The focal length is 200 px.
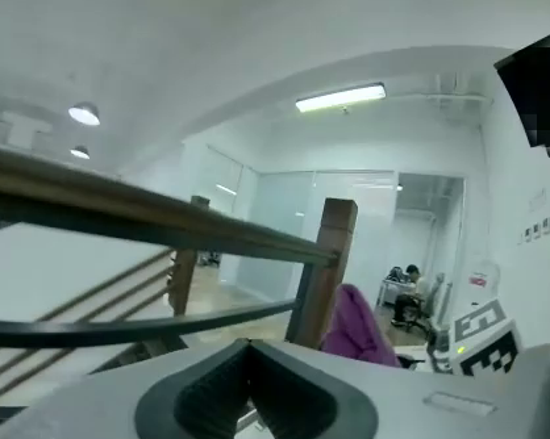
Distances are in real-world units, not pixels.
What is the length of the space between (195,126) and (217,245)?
7.394 feet

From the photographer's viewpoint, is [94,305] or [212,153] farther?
[212,153]

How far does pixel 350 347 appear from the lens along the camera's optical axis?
7.46 inches

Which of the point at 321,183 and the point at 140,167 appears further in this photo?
the point at 140,167

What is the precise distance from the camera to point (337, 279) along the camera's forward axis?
925 millimetres

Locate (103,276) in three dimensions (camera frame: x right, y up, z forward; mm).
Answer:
(-1344, -426, 1173)

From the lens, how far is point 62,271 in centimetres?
92.8

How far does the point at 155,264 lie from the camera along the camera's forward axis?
153.9cm

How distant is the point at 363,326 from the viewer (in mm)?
189

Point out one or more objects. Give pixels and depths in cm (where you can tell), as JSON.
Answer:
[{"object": "handrail", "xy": [86, 200], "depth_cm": 17.4}, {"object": "cloth", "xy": [361, 326], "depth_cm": 19.1}, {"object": "brown post", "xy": [328, 268]}]

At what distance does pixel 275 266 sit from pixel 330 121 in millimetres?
2591

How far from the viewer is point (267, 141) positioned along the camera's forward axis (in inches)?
155.84

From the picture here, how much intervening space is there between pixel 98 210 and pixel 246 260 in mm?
3559

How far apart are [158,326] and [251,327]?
1.98 m

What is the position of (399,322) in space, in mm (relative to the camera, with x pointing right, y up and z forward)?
(2438, -1878, 3253)

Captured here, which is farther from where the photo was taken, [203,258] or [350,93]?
[203,258]

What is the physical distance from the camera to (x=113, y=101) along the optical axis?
3.25 m

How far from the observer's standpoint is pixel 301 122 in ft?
11.65
